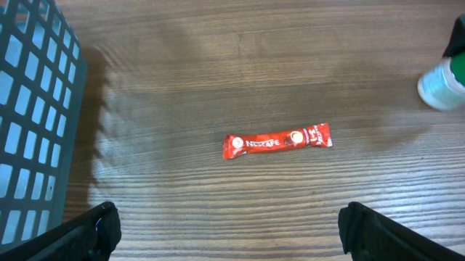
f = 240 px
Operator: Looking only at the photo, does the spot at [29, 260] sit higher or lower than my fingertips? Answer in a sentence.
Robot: The spot at [29, 260] is lower in the photo.
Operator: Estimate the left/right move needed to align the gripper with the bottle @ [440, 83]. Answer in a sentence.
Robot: The horizontal offset in the image from the tool tip to the bottle @ [440, 83] is 29.2 cm right.
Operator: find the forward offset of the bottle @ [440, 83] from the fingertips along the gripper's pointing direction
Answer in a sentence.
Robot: Ignoring sideways offset, the bottle @ [440, 83] is ahead of the fingertips along the tool axis by 25.4 cm.
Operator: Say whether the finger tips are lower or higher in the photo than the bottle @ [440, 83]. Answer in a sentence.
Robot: In the photo, the finger tips appear lower than the bottle @ [440, 83].
